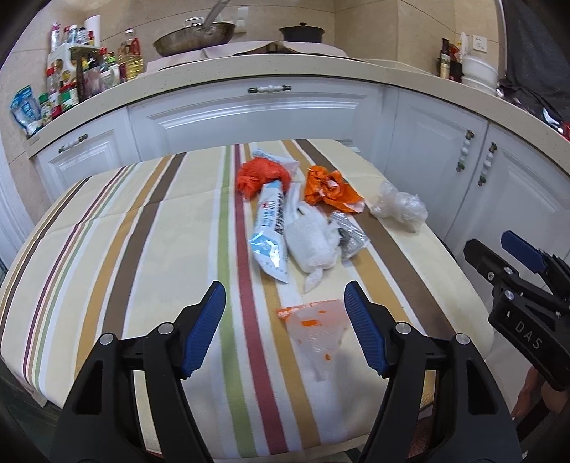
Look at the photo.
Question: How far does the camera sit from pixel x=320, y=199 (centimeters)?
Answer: Estimated at 27.1 centimeters.

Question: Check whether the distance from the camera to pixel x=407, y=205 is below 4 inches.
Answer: No.

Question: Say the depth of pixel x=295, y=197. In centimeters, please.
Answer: It's 27.1 centimeters away.

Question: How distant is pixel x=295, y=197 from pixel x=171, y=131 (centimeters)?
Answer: They're about 45.3 centimeters apart.

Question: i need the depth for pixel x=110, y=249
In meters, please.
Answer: 0.219 meters.

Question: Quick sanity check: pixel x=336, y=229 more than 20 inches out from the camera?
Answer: No.

